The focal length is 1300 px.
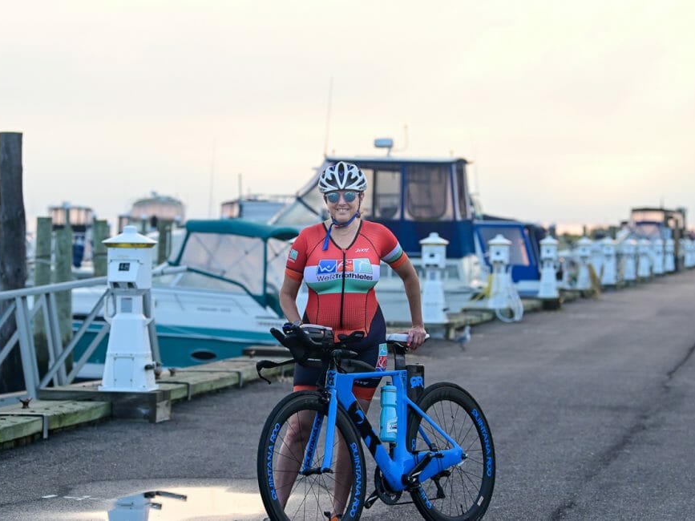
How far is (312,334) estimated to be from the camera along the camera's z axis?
6.17m

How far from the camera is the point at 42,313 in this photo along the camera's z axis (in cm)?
1991

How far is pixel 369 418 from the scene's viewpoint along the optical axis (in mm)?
11160

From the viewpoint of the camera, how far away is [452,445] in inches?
269

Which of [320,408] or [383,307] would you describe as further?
[383,307]

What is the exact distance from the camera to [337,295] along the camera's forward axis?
645 centimetres

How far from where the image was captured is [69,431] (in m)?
10.0

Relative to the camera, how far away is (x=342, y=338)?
20.6 ft

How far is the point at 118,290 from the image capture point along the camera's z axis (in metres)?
10.8

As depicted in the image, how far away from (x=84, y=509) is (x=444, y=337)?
13123 millimetres

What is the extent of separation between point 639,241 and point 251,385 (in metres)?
40.3

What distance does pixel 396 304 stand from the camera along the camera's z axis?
2494cm

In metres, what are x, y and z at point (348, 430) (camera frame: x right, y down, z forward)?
(0.00, 0.81, 6.20)

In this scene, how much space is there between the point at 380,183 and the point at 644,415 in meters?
17.4

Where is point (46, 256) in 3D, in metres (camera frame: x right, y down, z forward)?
(-5.33, -0.06, 22.96)

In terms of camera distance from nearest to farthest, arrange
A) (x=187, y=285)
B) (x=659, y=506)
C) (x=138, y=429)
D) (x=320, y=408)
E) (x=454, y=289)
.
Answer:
(x=320, y=408)
(x=659, y=506)
(x=138, y=429)
(x=187, y=285)
(x=454, y=289)

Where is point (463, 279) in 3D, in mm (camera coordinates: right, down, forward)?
(2460, 399, 27584)

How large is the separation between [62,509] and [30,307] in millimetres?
16390

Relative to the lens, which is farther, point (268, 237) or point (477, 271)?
point (477, 271)

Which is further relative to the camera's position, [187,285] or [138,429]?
[187,285]

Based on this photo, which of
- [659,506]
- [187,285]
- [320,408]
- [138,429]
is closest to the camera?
[320,408]

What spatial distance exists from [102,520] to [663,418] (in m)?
5.94

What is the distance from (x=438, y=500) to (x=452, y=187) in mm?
21671
